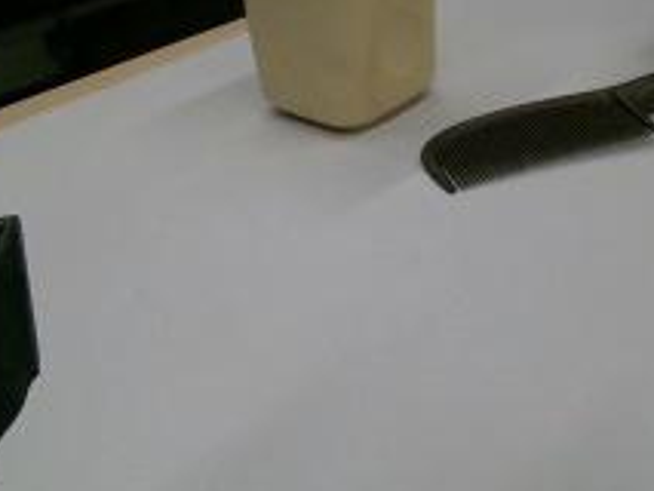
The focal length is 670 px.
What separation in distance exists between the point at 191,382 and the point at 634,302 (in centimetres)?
15.5

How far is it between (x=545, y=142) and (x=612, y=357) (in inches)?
5.28

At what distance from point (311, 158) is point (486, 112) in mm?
101

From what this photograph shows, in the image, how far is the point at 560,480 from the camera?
0.181 metres

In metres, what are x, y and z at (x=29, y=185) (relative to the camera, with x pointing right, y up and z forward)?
(-0.162, 0.033, 0.356)

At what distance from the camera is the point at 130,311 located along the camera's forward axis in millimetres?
260

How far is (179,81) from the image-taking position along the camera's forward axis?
1.509 ft

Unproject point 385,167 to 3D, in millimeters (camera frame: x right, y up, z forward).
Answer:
(29, 39, 331)

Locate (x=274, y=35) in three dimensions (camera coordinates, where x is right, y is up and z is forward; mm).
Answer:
(-28, 112, 352)

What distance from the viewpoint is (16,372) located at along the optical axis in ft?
0.281

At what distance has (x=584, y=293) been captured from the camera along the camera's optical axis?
0.791 feet

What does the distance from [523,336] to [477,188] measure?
0.097 meters

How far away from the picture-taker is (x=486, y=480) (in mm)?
184

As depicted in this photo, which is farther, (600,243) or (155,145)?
(155,145)

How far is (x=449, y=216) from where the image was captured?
0.290 m

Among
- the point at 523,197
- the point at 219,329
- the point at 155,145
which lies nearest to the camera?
the point at 219,329

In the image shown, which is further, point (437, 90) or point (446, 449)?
point (437, 90)

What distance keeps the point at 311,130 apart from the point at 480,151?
0.320 ft

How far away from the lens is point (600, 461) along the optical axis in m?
0.185

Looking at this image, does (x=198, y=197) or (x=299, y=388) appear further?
(x=198, y=197)

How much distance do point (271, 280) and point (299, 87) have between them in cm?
13.8

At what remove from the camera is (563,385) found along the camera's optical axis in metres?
0.208

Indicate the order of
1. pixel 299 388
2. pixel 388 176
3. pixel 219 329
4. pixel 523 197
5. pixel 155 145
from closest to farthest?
pixel 299 388 < pixel 219 329 < pixel 523 197 < pixel 388 176 < pixel 155 145
